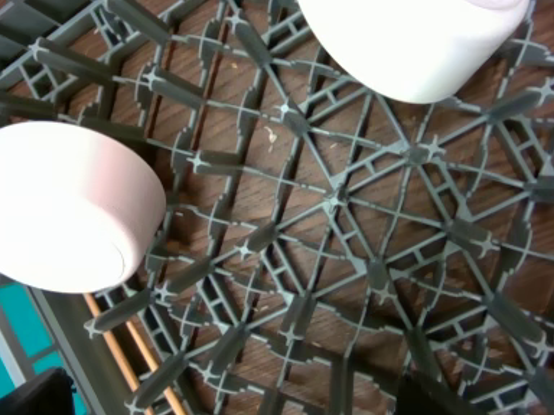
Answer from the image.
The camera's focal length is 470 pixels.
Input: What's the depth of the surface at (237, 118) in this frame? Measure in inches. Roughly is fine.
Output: 13
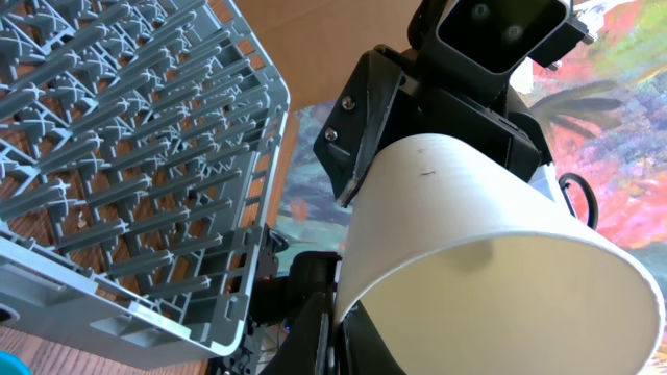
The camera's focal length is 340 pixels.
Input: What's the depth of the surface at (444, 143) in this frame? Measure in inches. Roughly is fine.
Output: 5
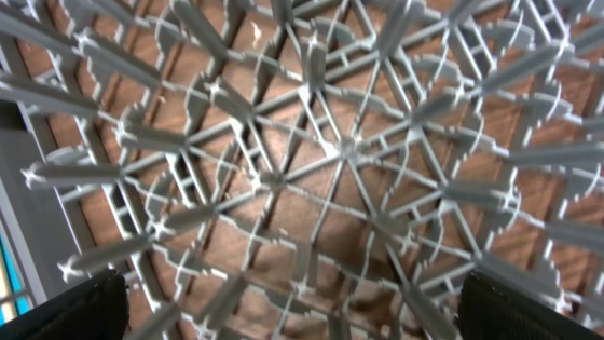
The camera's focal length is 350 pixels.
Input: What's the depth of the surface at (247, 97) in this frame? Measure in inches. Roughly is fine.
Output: 10
